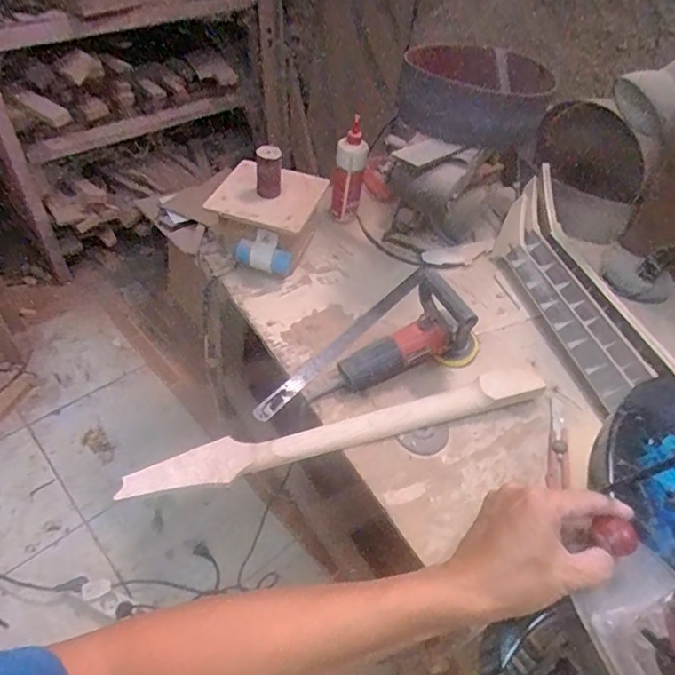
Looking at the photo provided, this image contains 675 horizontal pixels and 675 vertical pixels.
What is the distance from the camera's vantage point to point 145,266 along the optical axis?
6.430ft

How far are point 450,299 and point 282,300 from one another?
1.165 ft

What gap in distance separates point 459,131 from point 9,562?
4.720 ft

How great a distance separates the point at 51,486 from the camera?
4.812 feet

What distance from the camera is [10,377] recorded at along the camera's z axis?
1.642 metres

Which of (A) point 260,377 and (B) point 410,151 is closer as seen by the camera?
(B) point 410,151

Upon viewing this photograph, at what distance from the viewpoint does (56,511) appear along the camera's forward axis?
142.1cm

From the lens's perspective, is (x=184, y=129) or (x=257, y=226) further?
(x=184, y=129)

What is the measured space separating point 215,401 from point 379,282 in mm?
783

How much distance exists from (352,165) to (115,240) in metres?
1.192

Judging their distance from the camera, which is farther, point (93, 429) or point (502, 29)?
point (93, 429)

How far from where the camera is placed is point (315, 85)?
1929 mm

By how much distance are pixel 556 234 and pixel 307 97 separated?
1.187 metres

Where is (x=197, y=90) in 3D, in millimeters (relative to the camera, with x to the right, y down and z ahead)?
(-488, -864, 1865)

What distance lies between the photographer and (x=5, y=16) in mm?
1281

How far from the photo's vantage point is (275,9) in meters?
1.736

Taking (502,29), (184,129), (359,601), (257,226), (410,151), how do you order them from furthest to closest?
(184,129), (502,29), (257,226), (410,151), (359,601)

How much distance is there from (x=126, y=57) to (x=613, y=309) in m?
1.469

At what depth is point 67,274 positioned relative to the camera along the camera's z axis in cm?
195.4

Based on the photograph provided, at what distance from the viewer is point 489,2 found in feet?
4.432

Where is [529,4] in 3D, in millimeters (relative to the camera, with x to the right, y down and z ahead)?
(461, -798, 1282)

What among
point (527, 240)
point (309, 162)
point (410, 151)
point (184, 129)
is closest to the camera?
point (410, 151)

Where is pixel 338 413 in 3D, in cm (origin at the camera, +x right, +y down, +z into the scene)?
(0.2, 12.6, 88.5)
